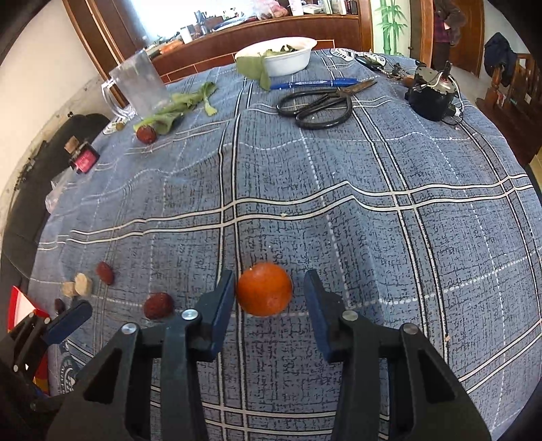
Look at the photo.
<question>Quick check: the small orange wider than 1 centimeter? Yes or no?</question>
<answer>yes</answer>
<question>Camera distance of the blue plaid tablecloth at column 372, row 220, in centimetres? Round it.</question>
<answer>14</answer>
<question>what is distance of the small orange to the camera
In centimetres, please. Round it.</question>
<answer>11</answer>
